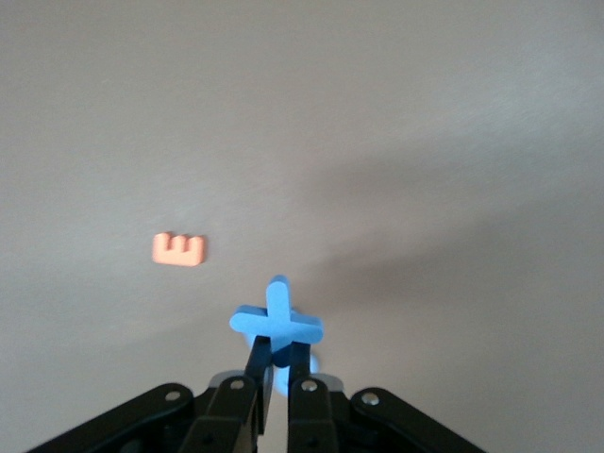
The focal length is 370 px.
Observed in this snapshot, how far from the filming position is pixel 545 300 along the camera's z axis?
0.253 m

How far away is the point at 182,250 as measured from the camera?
24.9 centimetres

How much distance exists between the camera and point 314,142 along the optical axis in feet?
0.813

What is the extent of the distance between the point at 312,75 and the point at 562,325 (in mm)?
245

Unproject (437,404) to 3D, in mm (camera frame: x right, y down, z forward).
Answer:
(95, 125, 261)

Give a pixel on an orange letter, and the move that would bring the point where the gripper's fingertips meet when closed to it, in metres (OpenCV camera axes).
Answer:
[178,248], offset (-0.075, -0.050, 0.084)

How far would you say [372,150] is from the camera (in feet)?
0.811

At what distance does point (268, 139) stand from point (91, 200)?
13.2 centimetres

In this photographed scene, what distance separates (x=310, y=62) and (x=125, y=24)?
12.7cm

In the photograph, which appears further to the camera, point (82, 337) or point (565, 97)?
point (82, 337)

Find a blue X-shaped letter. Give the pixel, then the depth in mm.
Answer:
(277, 320), 149 mm

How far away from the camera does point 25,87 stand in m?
0.249

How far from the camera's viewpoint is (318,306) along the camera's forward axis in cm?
25.7

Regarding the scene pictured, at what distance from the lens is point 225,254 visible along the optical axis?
256mm

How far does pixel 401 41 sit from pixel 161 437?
0.253 m

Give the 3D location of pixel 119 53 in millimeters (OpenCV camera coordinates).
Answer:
(-126, -120, 246)

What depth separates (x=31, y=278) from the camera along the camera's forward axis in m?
0.261
